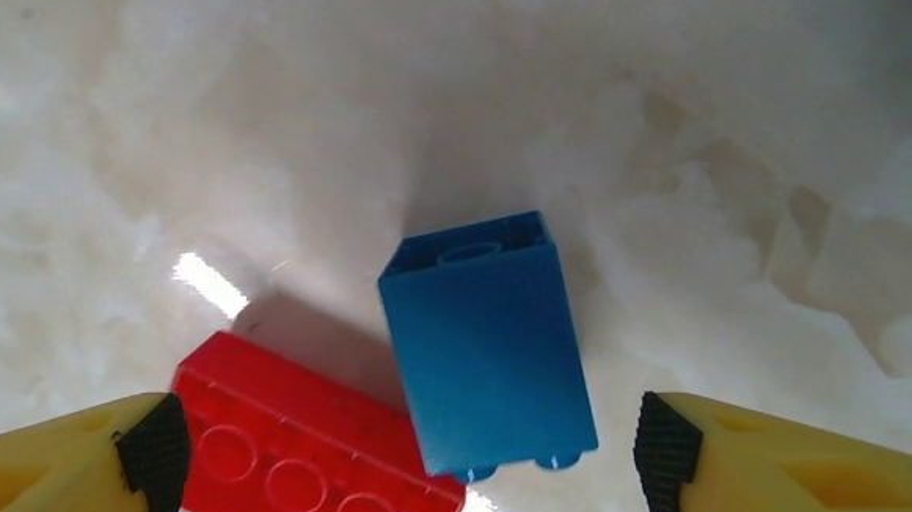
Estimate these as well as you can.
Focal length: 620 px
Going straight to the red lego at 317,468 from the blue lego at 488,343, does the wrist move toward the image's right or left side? Left.
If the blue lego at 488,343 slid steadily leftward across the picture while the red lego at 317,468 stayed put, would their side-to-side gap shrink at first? Yes.
